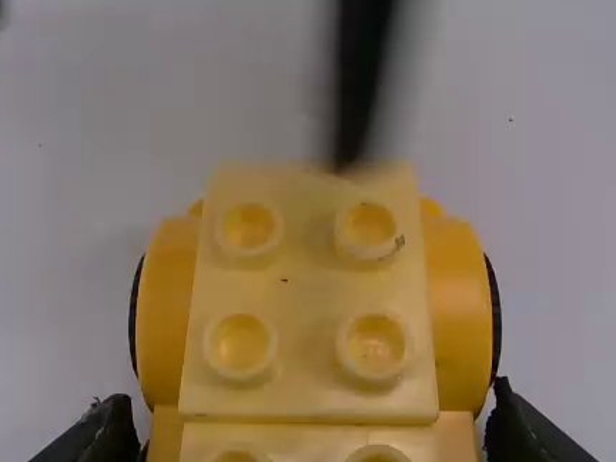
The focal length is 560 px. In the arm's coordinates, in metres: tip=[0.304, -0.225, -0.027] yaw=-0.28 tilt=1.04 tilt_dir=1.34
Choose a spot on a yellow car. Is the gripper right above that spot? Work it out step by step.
Yellow car: pixel (307, 293)
Going straight down, the gripper lands at: (301, 429)
Gap right in the image ≈ 0.005 m
Gap up in the image ≈ 0.010 m
Image right, in the arm's axes = (cos(yaw), sin(yaw)) = (cos(-0.28), sin(-0.28)) = (0.961, -0.276)
Image up, in the arm's axes = (-sin(yaw), cos(yaw)) = (0.276, 0.961)
Move = gap right × image right + gap up × image up = 0.005 × (0.961, -0.276) + 0.010 × (0.276, 0.961) = (0.008, 0.008) m
New position = tip + move = (0.304, -0.225) + (0.008, 0.008) = (0.312, -0.217) m
Distance to move = √(0.008² + 0.008²) = 0.011 m
Lined up (within 0.02 m)? 0.011 < 0.02, so yes
